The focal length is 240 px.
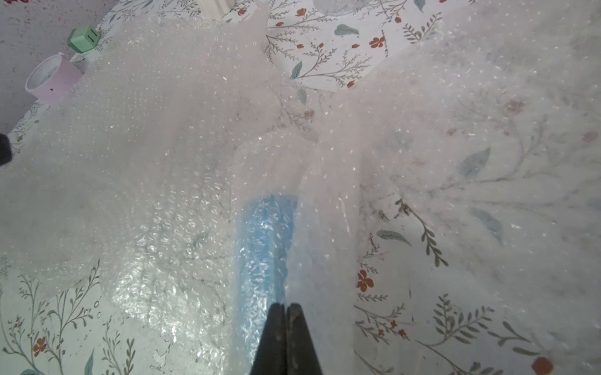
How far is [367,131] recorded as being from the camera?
0.233 meters

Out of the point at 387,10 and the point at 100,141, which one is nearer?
the point at 387,10

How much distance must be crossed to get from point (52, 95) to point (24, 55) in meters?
0.173

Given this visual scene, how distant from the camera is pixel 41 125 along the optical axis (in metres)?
0.389

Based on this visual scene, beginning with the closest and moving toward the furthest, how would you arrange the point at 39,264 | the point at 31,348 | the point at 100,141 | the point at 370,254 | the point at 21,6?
1. the point at 370,254
2. the point at 31,348
3. the point at 39,264
4. the point at 100,141
5. the point at 21,6

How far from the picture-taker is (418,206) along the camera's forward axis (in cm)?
19.6

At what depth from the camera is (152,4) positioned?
0.470 meters

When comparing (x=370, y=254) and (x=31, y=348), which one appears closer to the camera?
(x=370, y=254)

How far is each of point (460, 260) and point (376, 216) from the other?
0.201ft

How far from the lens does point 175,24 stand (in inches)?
15.35

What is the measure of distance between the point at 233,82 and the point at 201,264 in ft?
0.706

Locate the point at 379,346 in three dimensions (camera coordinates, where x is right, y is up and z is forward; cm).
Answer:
(5.3, -10.0, 16.6)

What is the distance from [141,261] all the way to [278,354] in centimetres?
23.1

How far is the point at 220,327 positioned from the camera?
0.637ft

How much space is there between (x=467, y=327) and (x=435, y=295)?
0.073 feet

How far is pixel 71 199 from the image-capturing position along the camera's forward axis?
0.978ft

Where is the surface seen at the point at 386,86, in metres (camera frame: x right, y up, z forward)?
(0.086, 0.095, 0.247)

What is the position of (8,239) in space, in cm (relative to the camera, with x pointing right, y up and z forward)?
(-39.4, -6.6, 29.9)

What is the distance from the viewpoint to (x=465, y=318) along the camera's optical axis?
162mm

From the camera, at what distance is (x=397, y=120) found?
229 millimetres

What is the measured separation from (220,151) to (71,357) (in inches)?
9.12

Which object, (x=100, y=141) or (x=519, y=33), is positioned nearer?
(x=519, y=33)

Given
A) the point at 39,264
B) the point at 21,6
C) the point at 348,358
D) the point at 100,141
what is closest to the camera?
the point at 348,358
